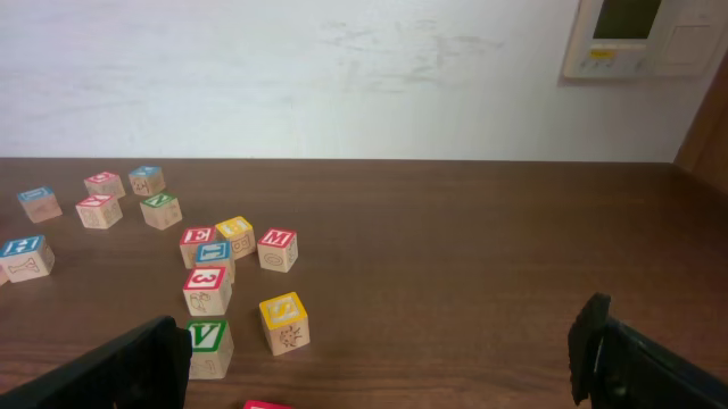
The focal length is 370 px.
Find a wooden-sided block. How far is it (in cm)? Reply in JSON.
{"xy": [213, 347], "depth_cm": 25.9}
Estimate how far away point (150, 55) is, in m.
0.538
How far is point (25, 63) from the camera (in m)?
0.539
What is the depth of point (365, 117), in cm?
59.5
